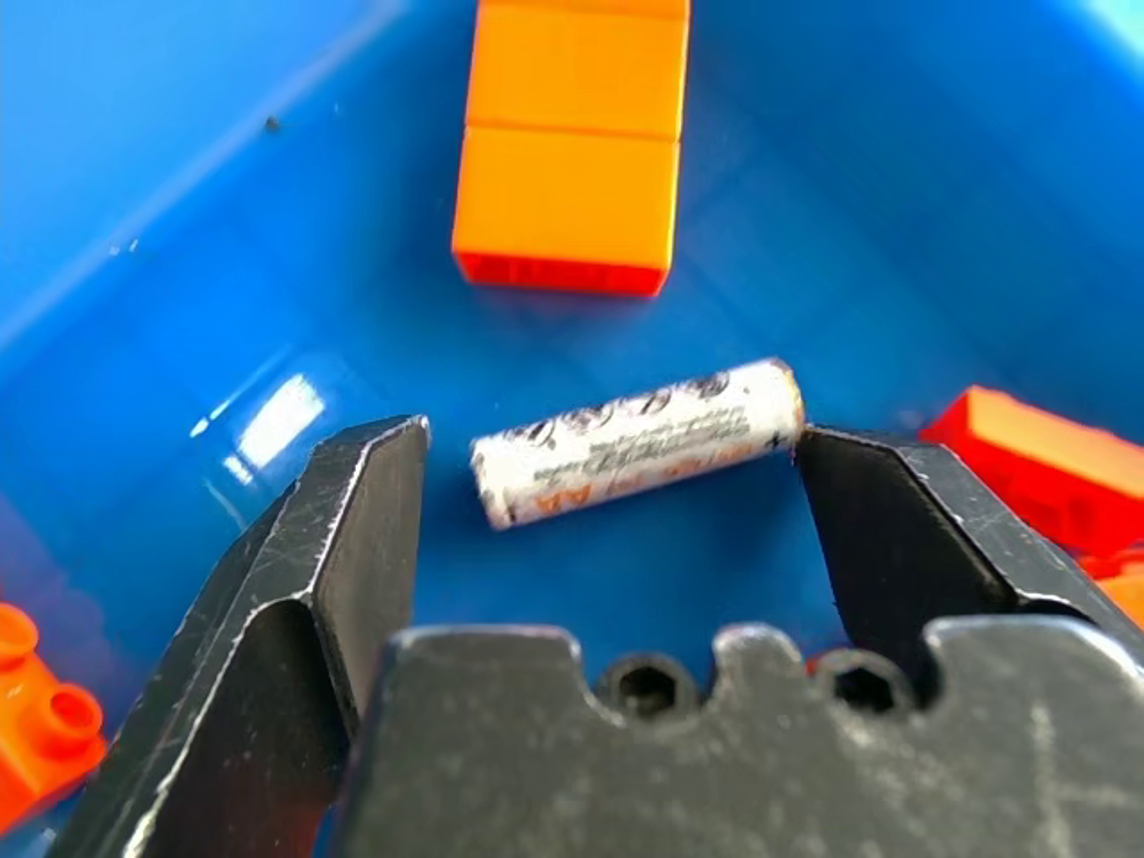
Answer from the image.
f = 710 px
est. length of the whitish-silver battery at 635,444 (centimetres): 4.7
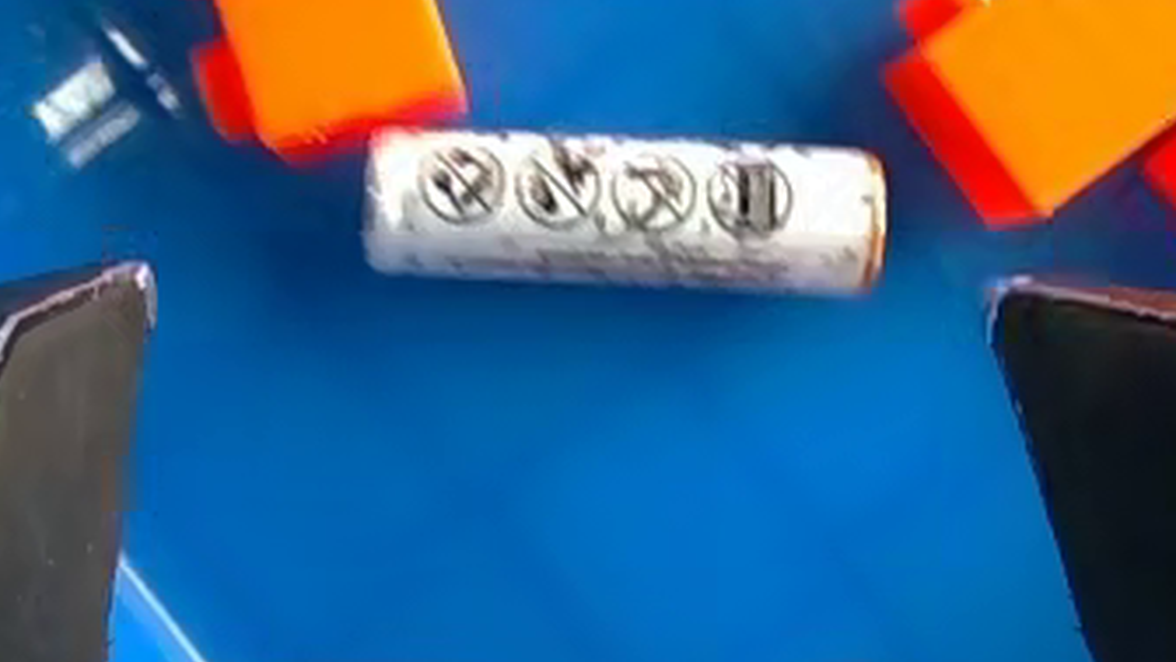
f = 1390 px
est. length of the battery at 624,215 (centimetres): 5.5
